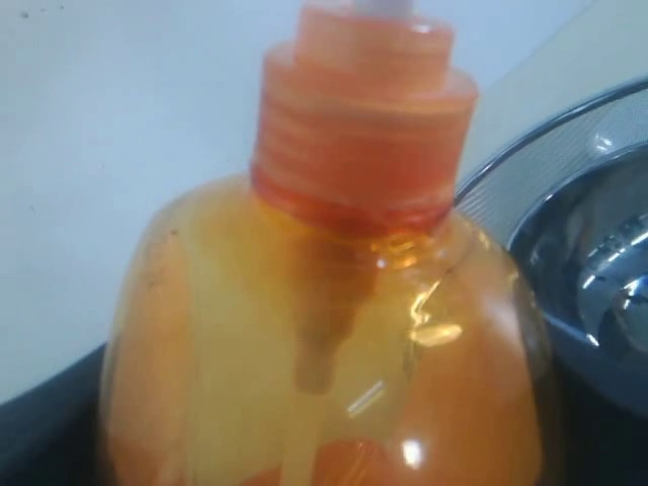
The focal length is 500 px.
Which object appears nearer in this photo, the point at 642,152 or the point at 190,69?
the point at 642,152

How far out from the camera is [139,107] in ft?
1.205

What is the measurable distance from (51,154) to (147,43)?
0.340 ft

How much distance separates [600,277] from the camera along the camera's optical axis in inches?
8.37

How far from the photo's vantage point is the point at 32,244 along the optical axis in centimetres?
36.0

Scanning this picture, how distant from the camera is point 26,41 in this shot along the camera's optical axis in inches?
12.94

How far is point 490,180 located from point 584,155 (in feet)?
0.150

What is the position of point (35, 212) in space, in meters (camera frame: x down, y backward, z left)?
(-0.006, -0.358, 0.203)

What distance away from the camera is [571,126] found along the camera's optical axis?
26.0 cm

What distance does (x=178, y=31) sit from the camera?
0.363 metres

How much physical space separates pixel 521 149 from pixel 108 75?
0.279 metres

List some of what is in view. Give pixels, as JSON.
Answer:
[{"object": "bottle", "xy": [324, 335]}]

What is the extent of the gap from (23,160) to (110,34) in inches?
4.18

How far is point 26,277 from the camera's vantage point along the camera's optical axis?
36.3 centimetres

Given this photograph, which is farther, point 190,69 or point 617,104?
point 190,69

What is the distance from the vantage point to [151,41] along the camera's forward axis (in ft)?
1.175

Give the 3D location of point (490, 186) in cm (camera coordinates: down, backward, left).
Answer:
(-1.8, -25.9, -8.7)
